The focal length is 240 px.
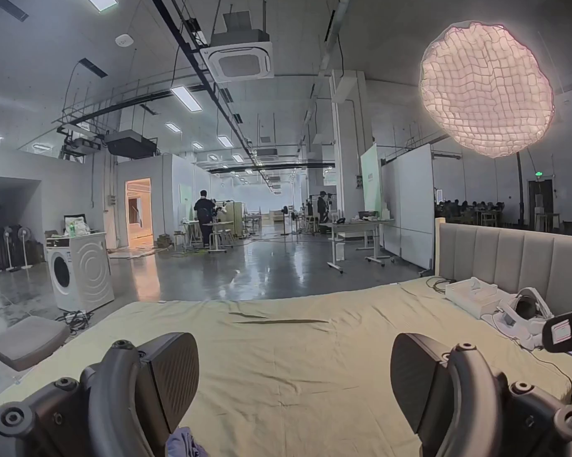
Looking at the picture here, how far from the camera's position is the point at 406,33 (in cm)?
379.5

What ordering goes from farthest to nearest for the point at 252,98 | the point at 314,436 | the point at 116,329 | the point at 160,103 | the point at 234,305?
the point at 252,98 → the point at 160,103 → the point at 234,305 → the point at 116,329 → the point at 314,436

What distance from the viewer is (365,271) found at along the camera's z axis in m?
3.346

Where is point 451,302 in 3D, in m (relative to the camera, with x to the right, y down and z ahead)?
(0.795, 0.361, 0.918)

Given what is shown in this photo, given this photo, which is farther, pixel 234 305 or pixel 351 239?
pixel 351 239

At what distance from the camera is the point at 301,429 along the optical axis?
0.394 m

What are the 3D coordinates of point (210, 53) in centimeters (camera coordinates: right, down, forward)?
(-110.4, -247.3, 265.0)

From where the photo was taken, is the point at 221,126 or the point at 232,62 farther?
the point at 221,126

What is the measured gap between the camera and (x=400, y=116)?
6571 millimetres

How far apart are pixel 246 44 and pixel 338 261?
3787 mm

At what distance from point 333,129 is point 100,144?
7282mm

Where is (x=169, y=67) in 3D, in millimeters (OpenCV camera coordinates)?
(-2868, -3889, 4442)

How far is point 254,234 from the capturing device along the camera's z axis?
7.169 metres

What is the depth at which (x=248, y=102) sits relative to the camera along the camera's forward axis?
721.6 cm

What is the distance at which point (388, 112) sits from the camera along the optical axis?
6.554 m

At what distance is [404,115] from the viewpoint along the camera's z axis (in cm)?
657.2

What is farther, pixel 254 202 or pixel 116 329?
pixel 254 202

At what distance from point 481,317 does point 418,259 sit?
8.941ft

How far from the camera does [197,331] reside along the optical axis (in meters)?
0.894

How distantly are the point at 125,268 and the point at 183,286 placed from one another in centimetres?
217.1

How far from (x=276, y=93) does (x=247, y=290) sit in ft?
21.097

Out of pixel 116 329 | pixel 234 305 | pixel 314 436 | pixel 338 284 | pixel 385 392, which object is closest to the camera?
pixel 314 436

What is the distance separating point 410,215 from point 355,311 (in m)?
2.930
